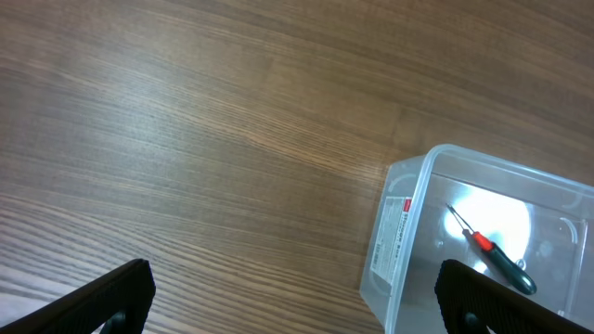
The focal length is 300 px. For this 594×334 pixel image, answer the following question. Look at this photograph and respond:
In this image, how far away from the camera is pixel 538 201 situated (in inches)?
15.13

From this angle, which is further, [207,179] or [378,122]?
[378,122]

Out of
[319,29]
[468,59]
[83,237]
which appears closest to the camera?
[83,237]

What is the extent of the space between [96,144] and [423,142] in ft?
1.188

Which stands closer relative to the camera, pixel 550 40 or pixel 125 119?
pixel 125 119

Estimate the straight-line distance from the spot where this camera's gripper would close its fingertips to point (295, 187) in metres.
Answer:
0.241

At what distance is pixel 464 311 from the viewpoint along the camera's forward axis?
8.1cm

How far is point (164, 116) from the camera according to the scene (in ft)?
1.042

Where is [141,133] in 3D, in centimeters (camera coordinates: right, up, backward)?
(-16.3, 3.7, -31.3)

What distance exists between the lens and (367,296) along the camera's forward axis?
1.063ft

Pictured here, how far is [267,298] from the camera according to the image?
32.7 cm

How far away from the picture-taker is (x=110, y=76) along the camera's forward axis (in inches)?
12.25

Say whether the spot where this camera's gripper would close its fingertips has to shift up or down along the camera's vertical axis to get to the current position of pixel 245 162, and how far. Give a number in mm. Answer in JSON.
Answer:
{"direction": "up", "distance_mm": 40}

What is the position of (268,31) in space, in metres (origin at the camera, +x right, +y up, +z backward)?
(-0.032, 0.154, -0.338)

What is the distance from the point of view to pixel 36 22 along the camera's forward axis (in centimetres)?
30.3

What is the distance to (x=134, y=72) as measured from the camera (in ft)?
1.033

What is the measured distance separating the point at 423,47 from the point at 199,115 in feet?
0.915

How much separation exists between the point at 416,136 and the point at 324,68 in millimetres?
137

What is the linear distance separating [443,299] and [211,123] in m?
0.284

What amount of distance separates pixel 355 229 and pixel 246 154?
0.149m

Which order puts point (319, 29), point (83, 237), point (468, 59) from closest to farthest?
point (83, 237) → point (319, 29) → point (468, 59)

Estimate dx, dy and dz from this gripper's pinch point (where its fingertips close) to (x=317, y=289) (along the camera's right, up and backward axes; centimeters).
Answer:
(2.4, -10.2, -24.0)

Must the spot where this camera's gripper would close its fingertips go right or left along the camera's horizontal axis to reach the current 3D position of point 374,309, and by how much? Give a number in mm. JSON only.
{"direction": "right", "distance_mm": 76}

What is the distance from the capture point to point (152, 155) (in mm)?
314

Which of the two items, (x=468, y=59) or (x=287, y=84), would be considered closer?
(x=287, y=84)

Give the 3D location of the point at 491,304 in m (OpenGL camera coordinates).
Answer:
(0.046, -0.032, -0.070)

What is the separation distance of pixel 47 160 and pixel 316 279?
1.001 feet
